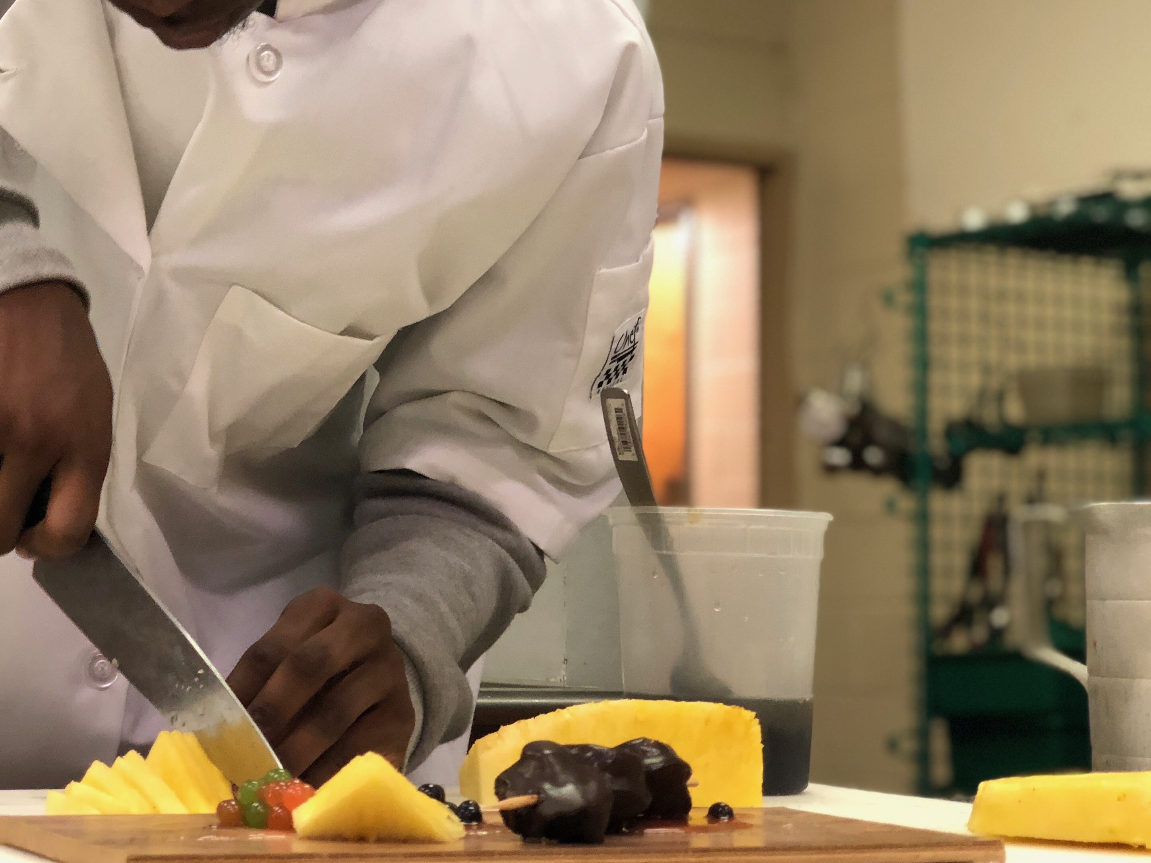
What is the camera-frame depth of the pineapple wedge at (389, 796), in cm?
71.4
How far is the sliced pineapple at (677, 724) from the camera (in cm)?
91.9
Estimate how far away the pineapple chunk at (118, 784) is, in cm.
81.3
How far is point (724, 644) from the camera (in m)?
1.047
